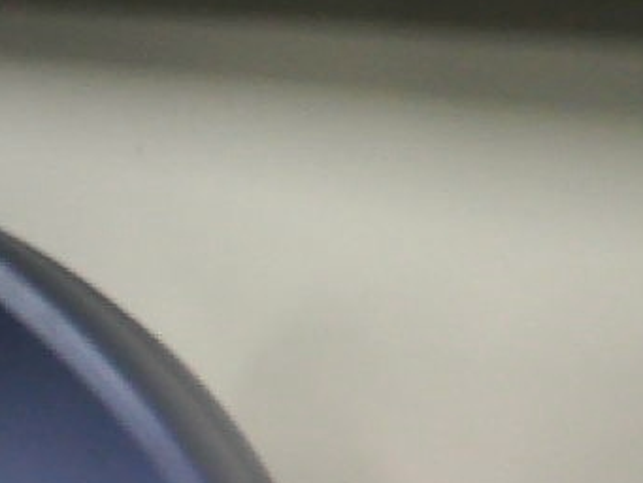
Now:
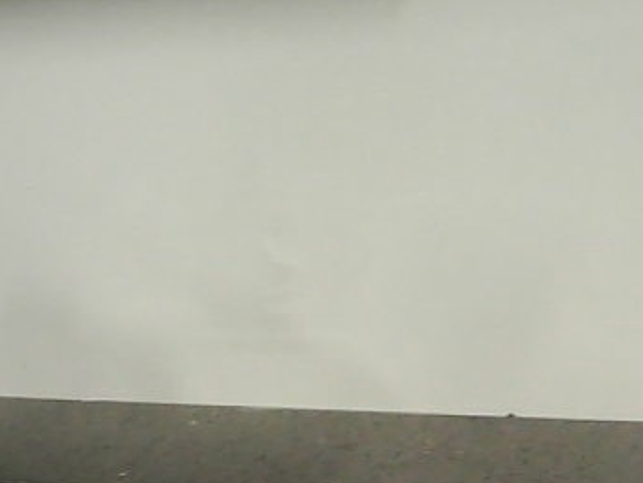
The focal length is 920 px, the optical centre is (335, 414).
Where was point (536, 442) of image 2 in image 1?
out of view
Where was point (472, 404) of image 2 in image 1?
out of view
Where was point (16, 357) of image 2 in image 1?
out of view
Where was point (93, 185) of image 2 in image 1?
[502, 429]
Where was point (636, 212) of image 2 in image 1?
out of view
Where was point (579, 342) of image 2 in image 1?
out of view
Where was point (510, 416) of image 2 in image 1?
out of view
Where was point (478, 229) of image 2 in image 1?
out of view
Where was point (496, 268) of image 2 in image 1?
out of view
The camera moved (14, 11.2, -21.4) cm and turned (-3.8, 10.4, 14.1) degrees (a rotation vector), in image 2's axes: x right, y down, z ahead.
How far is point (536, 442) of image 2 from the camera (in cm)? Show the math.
In image 1: out of view, so can't triangulate
Depth by eye ≈ 53.9 cm
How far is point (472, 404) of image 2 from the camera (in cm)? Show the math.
In image 1: out of view, so can't triangulate
Depth by eye ≈ 57.0 cm
